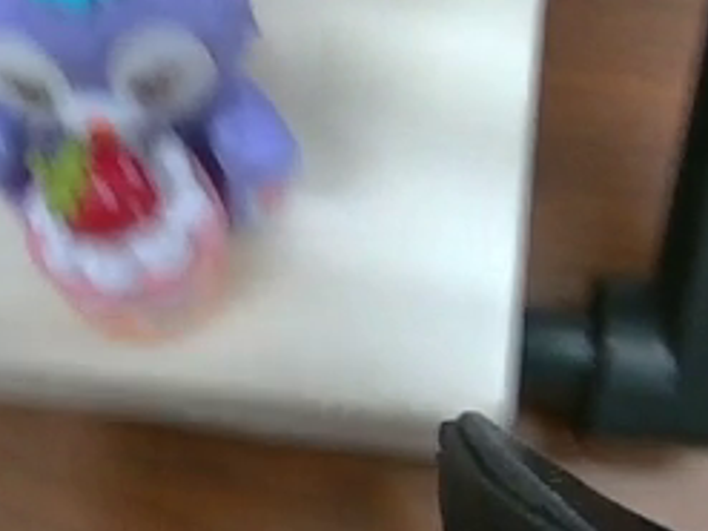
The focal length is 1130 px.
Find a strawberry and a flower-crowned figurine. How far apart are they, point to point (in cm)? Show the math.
Strawberry: at (98, 185), depth ≈ 14.0 cm
Flower-crowned figurine: at (104, 33), depth ≈ 12.5 cm
Offset across the image ≈ 1.5 cm
Depth offset = 14.0 - 12.5 = 1.5 cm
Straight-line distance = √(offset across the image² + depth offset²) = √(1.5² + 1.5²) = 2.1 cm
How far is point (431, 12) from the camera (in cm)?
17.5
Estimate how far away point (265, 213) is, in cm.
16.7
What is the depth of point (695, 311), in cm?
15.1
